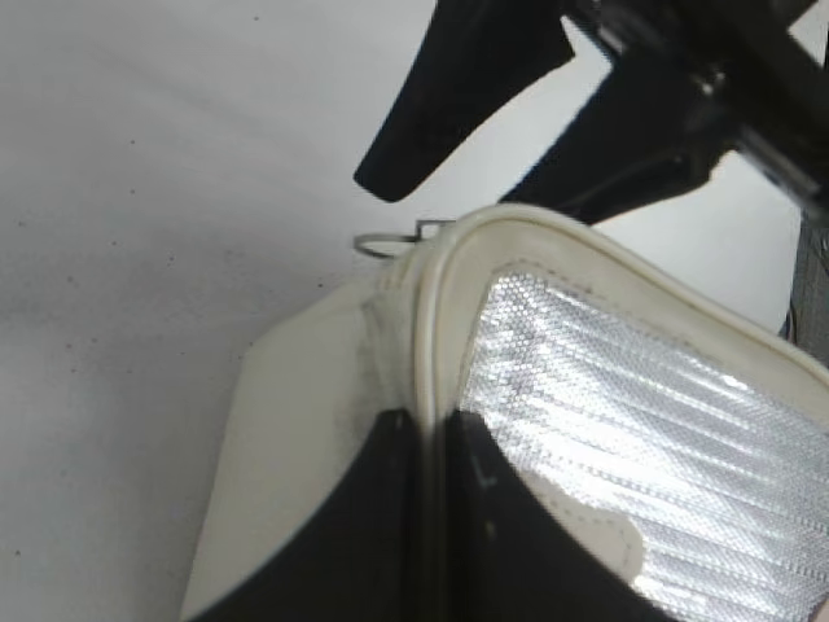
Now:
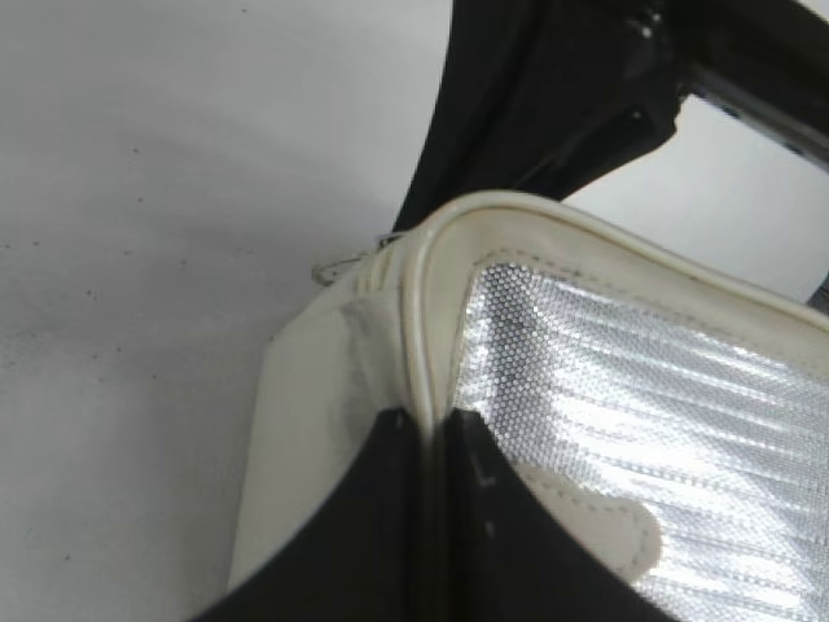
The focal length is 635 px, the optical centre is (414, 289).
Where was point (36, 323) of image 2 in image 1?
[11, 306]
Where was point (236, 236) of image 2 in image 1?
[226, 237]
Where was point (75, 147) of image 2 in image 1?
[71, 131]
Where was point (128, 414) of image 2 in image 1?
[99, 407]
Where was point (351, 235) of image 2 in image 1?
[340, 247]
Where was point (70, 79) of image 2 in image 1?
[72, 64]
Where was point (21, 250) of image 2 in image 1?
[3, 230]
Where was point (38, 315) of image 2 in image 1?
[14, 298]
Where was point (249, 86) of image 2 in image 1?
[252, 91]
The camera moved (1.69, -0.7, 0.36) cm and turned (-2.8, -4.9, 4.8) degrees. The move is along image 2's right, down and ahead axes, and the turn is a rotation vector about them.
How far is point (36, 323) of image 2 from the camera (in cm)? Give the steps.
Same point in image 1: (11, 306)
Lens distortion: small
Without the rotation = (11, 306) rotated by (2.8, 4.9, -4.8) degrees = (85, 305)
Parallax in x = 85 − 36 = 49 px
Pixels from centre = 85 − 414 = -329 px
Depth = (focal length × move right − pixels from centre × move ahead) / parallax = (635 × 1.69 − (-329) × 0.36) / 49 = (1073.15 − (-118.44)) / 49 = 1191.59 / 49 = 24.3 cm
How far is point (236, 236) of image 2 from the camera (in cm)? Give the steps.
Same point in image 1: (226, 237)
Lens distortion: small
Without the rotation = (226, 237) rotated by (2.8, 4.9, -4.8) degrees = (278, 221)
Parallax in x = 278 − 236 = 42 px
Pixels from centre = 278 − 414 = -136 px
Depth = (focal length × move right − pixels from centre × move ahead) / parallax = (635 × 1.69 − (-136) × 0.36) / 42 = (1073.15 − (-48.96)) / 42 = 1122.11 / 42 = 26.7 cm
